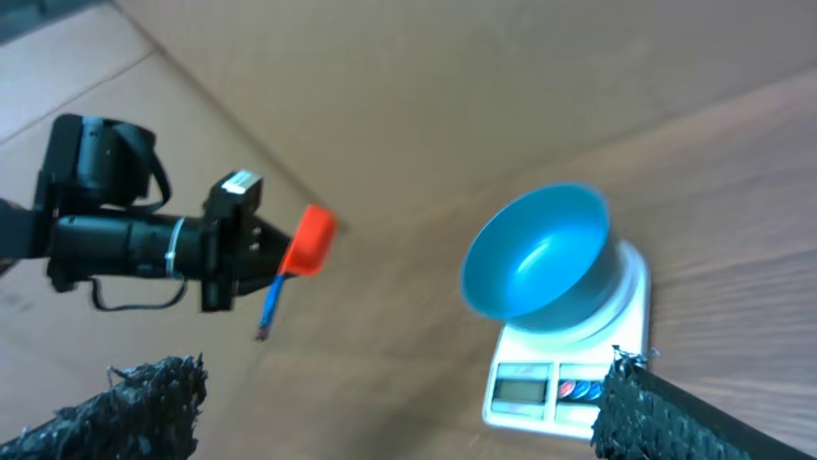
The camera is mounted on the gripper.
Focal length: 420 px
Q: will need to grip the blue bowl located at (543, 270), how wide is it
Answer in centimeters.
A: Somewhere near 16.3 centimeters.
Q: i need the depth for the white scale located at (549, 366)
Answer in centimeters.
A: It's about 40.3 centimeters away.
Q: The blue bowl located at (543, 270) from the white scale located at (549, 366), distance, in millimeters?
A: Roughly 109 millimeters in a straight line.
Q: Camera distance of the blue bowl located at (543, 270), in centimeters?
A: Somewhere near 46.6 centimeters.
